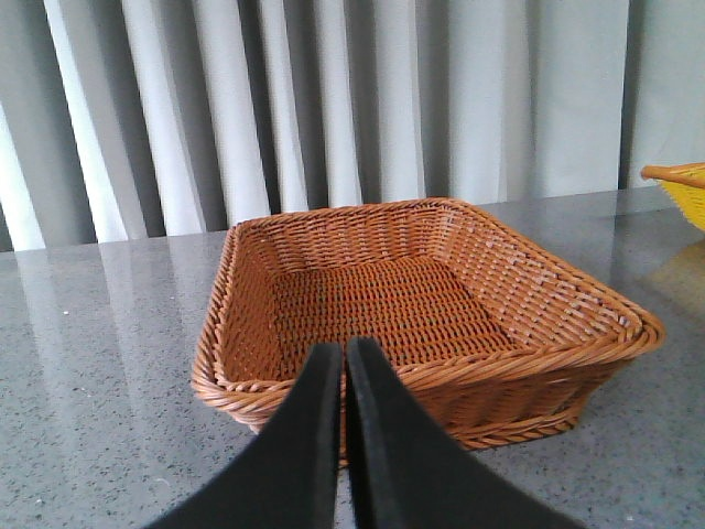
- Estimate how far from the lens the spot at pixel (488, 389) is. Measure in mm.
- 262mm
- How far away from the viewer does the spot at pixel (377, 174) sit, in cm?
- 80.2cm
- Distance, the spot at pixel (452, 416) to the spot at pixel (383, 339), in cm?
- 12.5cm
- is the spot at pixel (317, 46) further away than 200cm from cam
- no
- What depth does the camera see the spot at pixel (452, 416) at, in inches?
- 10.9in
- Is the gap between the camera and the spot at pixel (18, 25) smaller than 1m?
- yes
